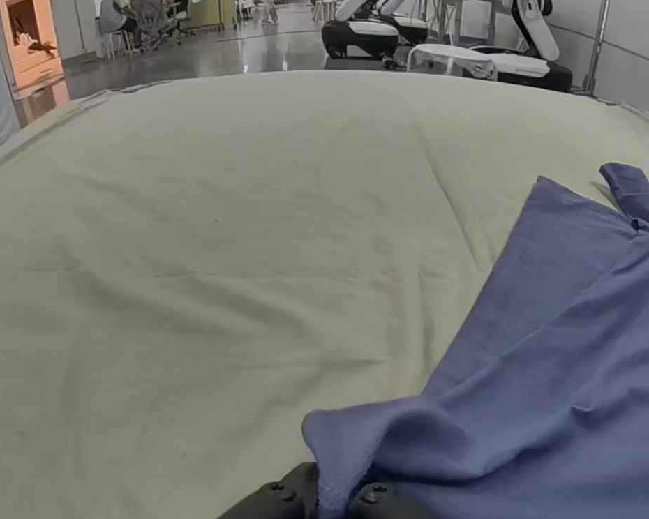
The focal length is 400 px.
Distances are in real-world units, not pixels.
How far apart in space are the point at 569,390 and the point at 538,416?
0.029 metres

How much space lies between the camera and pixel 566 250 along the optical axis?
297mm

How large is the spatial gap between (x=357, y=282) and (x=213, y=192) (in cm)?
19.5

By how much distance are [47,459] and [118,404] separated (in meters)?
0.055

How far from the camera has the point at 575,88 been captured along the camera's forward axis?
2.978 metres

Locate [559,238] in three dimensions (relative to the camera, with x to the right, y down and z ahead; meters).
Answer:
(0.207, -0.023, 0.312)

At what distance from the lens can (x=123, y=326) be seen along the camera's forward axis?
0.802 ft

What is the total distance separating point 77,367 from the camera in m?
0.216

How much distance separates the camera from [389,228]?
32.7 centimetres

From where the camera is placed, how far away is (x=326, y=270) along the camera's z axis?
0.285 metres

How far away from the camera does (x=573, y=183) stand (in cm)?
41.5

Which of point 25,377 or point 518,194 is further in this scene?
point 518,194

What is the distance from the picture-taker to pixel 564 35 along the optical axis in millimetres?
3037

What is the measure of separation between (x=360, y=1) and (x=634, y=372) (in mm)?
4012

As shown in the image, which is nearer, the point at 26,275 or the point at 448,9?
the point at 26,275

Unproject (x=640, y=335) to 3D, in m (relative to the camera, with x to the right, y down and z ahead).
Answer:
(0.207, 0.045, 0.203)

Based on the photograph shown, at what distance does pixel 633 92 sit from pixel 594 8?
0.930 metres

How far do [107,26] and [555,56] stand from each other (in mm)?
6167

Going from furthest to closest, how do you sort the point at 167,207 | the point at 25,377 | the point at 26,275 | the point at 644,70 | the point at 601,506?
the point at 644,70 > the point at 167,207 > the point at 26,275 > the point at 25,377 > the point at 601,506

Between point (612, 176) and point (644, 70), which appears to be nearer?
point (612, 176)

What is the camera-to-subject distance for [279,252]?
0.304 meters

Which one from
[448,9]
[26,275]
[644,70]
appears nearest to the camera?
[26,275]

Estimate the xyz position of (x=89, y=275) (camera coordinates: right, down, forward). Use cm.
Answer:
(-19.2, 0.9, 29.0)
